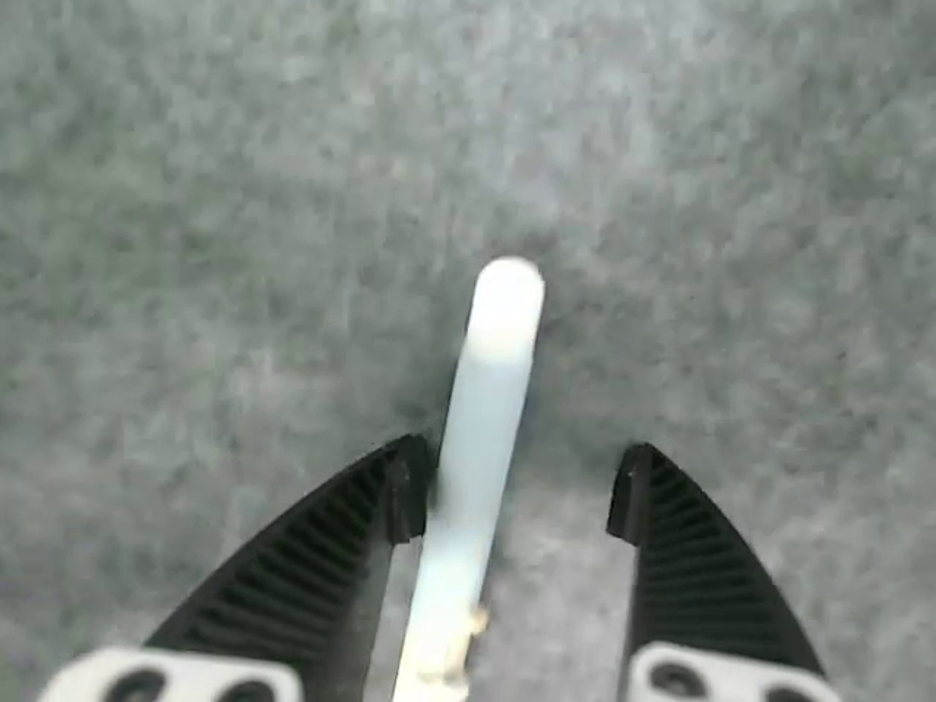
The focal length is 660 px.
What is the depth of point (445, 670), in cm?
12.9
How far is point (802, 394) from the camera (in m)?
0.125
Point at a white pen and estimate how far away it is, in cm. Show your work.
Pixel: (492, 395)
Edges: (436, 476), (504, 488)
Size in the image = √((504 − 436)² + (488 − 476)²) = 69 px
Real size ≈ 1.3 cm
Distance from the camera = focal length × real size ÷ size in the image = 660 × 1.3 ÷ 69 = 12.4 cm
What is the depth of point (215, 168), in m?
0.117
